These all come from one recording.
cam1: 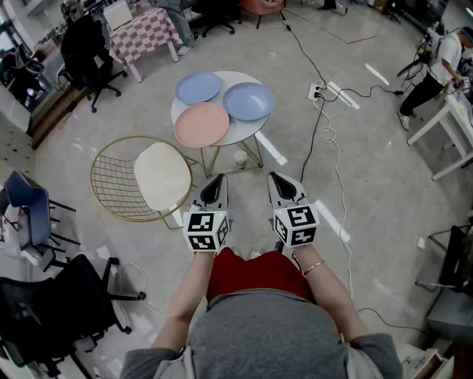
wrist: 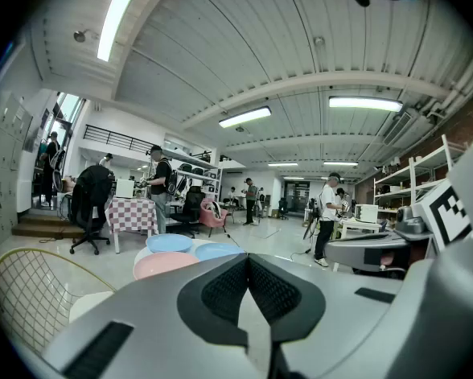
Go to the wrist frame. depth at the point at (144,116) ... 2.33 m
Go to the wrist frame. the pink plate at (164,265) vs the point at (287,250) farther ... the point at (287,250)
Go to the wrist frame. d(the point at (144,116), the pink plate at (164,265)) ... 3.42 m
